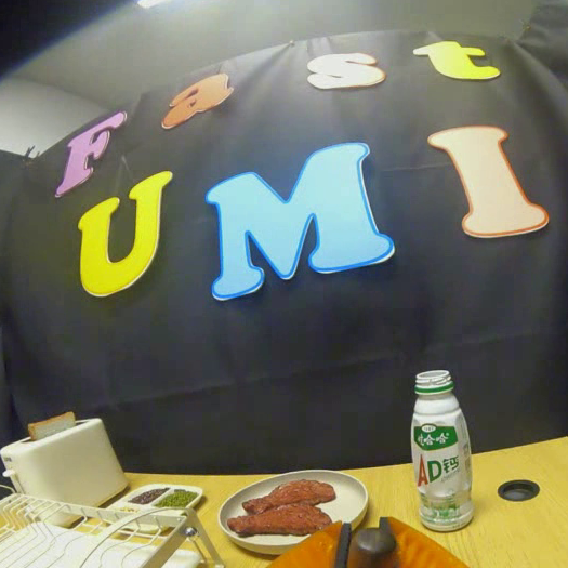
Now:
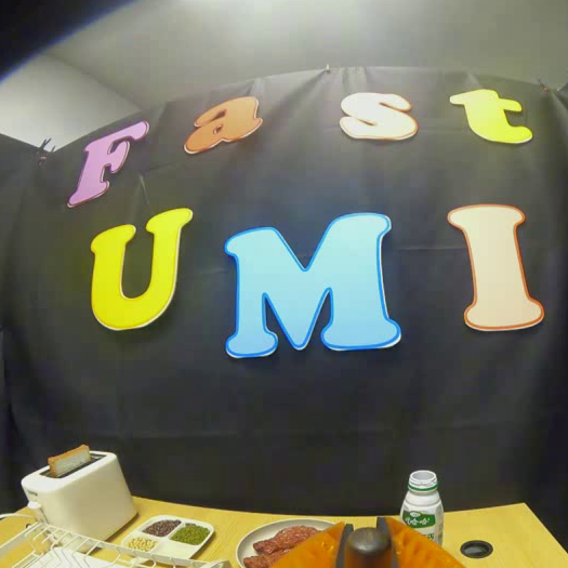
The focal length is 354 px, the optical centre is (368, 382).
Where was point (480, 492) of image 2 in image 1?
[513, 426]
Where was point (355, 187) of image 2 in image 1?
[329, 128]
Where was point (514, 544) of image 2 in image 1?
[563, 480]
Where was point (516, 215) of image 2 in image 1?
[498, 133]
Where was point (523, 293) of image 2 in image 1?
[521, 199]
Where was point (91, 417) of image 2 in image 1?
[85, 390]
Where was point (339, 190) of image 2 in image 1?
[313, 133]
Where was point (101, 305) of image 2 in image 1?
[88, 275]
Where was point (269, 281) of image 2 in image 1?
[251, 219]
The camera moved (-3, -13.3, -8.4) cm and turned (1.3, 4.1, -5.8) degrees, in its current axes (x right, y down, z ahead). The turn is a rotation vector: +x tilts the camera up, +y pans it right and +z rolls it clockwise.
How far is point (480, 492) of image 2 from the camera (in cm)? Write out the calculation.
Match in image 1: (513, 426)
Lens distortion: too large to triangulate
Depth by eye ≈ 66.8 cm
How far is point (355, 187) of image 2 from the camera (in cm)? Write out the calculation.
Match in image 1: (329, 128)
Lens distortion: too large to triangulate
Depth by eye ≈ 63.2 cm
